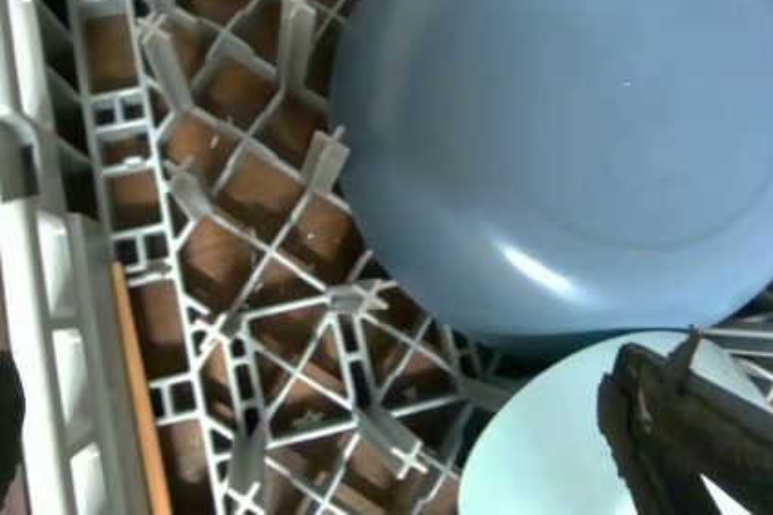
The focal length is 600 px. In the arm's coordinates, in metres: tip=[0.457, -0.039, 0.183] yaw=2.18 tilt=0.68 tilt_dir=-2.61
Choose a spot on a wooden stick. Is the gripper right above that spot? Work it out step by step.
Wooden stick: pixel (141, 387)
Going straight down, the gripper lands at: (279, 360)
Error right in the image ≈ -0.058 m
Error up in the image ≈ -0.012 m
Image right, in the arm's axes = (cos(yaw), sin(yaw)) = (cos(2.18), sin(2.18)) = (-0.572, 0.820)
Image up, in the arm's axes = (-sin(yaw), cos(yaw)) = (-0.820, -0.572)
Move = error right × image right + error up × image up = -0.058 × (-0.572, 0.820) + (-0.012) × (-0.820, -0.572) = (0.043, -0.041) m
Target = tip + move = (0.457, -0.039) + (0.043, -0.041) = (0.500, -0.080) m
Distance to move = √(0.043² + (-0.041)²) = 0.059 m
Lined up (within 0.02 m)? 0.059 ≥ 0.02, so no
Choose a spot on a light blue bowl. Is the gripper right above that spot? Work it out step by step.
Light blue bowl: pixel (565, 442)
Going straight down, the gripper lands at: (279, 360)
Error right in the image ≈ 0.087 m
Error up in the image ≈ -0.022 m
Image right, in the arm's axes = (cos(yaw), sin(yaw)) = (cos(2.18), sin(2.18)) = (-0.572, 0.820)
Image up, in the arm's axes = (-sin(yaw), cos(yaw)) = (-0.820, -0.572)
Move = error right × image right + error up × image up = 0.087 × (-0.572, 0.820) + (-0.022) × (-0.820, -0.572) = (-0.032, 0.084) m
Target = tip + move = (0.457, -0.039) + (-0.032, 0.084) = (0.425, 0.045) m
Distance to move = √((-0.032)² + 0.084²) = 0.090 m
Lined up (within 0.02 m)? 0.090 ≥ 0.02, so no
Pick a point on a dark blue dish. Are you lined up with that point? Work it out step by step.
Dark blue dish: pixel (583, 94)
Going straight down, the gripper lands at: (279, 360)
Error right in the image ≈ 0.101 m
Error up in the image ≈ 0.091 m
Image right, in the arm's axes = (cos(yaw), sin(yaw)) = (cos(2.18), sin(2.18)) = (-0.572, 0.820)
Image up, in the arm's axes = (-sin(yaw), cos(yaw)) = (-0.820, -0.572)
Move = error right × image right + error up × image up = 0.101 × (-0.572, 0.820) + 0.091 × (-0.820, -0.572) = (-0.132, 0.031) m
Target = tip + move = (0.457, -0.039) + (-0.132, 0.031) = (0.325, -0.008) m
Distance to move = √((-0.132)² + 0.031²) = 0.136 m
Lined up (within 0.02 m)? 0.136 ≥ 0.02, so no
